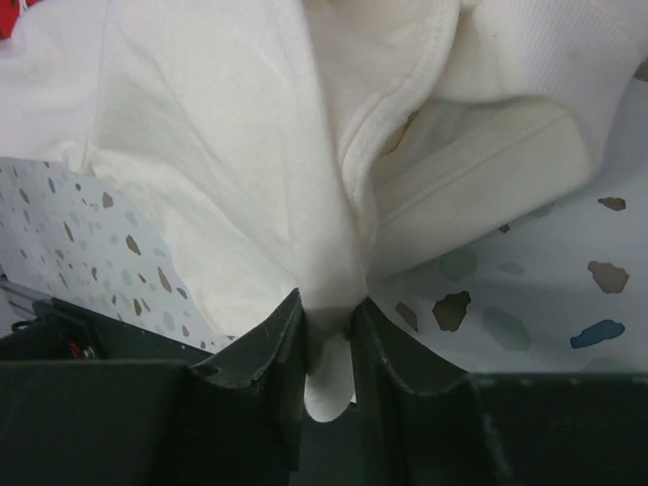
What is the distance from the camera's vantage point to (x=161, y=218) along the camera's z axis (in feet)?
0.790

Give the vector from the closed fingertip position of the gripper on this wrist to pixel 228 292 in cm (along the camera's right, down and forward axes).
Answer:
(-5.8, 0.7, 8.0)

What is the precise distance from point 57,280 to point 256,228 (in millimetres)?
441

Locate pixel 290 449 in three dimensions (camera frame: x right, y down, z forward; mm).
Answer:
(-12, 57, 113)

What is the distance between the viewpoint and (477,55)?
0.330ft

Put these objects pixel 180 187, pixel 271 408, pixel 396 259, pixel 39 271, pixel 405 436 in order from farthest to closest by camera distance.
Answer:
pixel 39 271 > pixel 180 187 > pixel 396 259 > pixel 271 408 > pixel 405 436

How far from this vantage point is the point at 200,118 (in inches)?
5.22

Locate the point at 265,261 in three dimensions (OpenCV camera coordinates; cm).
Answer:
(-3.3, 0.6, 19.7)

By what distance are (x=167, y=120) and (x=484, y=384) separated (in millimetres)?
168

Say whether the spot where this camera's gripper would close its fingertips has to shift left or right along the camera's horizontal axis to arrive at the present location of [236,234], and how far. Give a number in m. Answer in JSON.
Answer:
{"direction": "left", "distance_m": 0.047}

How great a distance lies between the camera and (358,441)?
0.212 metres

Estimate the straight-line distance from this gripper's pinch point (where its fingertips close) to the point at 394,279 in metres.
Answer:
0.029

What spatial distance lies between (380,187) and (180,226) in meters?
0.151

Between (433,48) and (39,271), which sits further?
(39,271)

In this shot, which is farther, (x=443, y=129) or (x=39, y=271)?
(x=39, y=271)

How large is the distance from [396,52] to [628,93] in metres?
0.058

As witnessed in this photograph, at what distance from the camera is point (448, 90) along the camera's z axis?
0.105 meters

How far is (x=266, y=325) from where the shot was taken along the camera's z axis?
4.08 inches

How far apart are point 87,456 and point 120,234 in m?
0.314

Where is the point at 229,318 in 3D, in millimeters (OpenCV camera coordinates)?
(-61, 41, 236)

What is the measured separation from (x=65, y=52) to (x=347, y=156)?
0.721ft

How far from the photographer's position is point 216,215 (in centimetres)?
20.1

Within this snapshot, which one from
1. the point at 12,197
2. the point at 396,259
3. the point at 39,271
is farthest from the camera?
the point at 39,271

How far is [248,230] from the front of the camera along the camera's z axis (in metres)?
0.154

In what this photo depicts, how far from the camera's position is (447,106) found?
0.361ft

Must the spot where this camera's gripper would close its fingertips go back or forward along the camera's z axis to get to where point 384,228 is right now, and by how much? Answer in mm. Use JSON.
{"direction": "back", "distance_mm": 22}

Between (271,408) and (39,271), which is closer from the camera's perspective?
(271,408)
